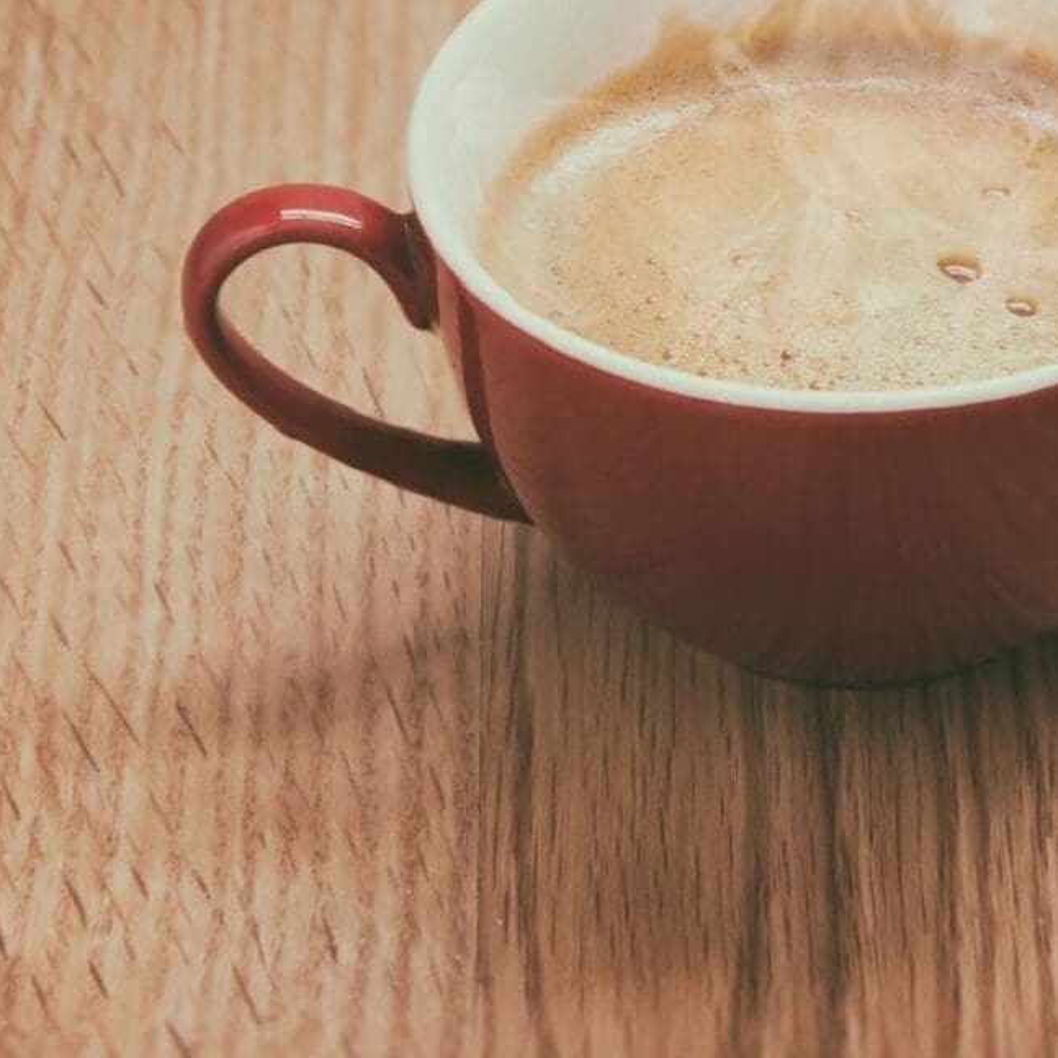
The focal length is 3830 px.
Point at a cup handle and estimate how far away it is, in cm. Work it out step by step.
Location: (303, 403)
Edges: (233, 201), (515, 522)
Size in the image = sqrt((515 - 233)^2 + (522 - 201)^2) = 427 px
Physical size ≈ 4.8 cm
Depth = focal length * physical size / size in the image = 3830 * 4.8 / 427 = 43.1 cm
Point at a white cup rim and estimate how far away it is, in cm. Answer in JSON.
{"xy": [795, 399], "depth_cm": 39.5}
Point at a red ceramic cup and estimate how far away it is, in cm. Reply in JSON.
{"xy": [751, 458], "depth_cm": 40.1}
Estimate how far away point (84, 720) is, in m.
0.452
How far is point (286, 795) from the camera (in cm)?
44.2
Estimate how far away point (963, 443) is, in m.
0.399
